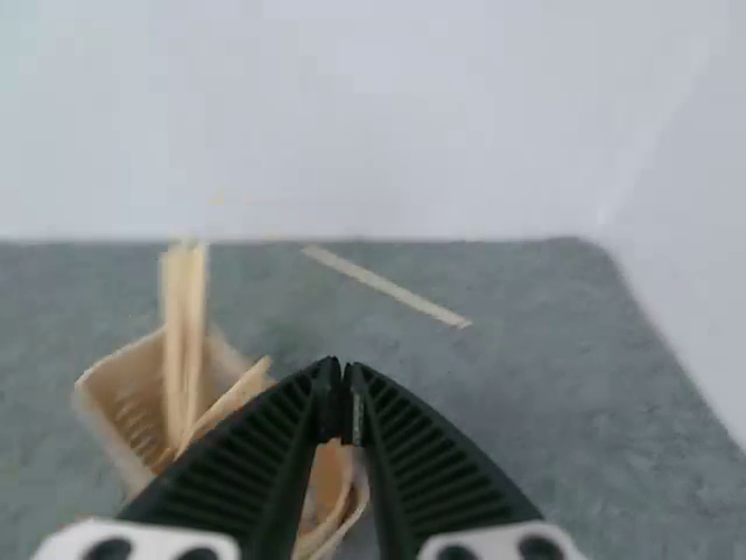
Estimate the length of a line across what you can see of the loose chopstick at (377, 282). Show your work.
Real span ≈ 20.2 cm
Edges: (303, 246), (467, 326)
Span in the image = sqrt((467 - 303)^2 + (326 - 246)^2) = 182 px
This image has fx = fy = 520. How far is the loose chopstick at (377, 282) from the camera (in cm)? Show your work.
Depth = focal length * real span / span in the image = 520 * 20.2 / 182 = 57.7 cm
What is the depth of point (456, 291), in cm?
58.7
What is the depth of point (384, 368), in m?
0.497
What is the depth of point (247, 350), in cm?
48.6
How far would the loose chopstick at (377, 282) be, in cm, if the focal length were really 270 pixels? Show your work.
Depth = focal length * real span / span in the image = 270 * 20.2 / 182 = 30.0 cm
